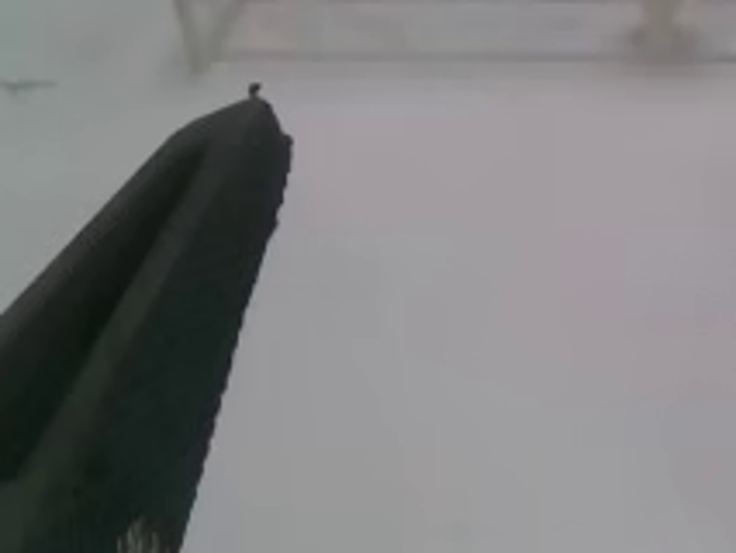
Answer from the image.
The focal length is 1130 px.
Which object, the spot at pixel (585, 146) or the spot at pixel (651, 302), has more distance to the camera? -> the spot at pixel (585, 146)
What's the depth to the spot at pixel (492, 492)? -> 28.0 cm
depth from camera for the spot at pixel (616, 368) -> 30.1 cm
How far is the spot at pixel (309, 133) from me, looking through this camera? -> 39.8 cm
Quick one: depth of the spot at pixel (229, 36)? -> 43.7 cm
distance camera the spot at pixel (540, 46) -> 41.1 cm
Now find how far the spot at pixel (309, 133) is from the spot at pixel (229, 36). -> 6.5 cm
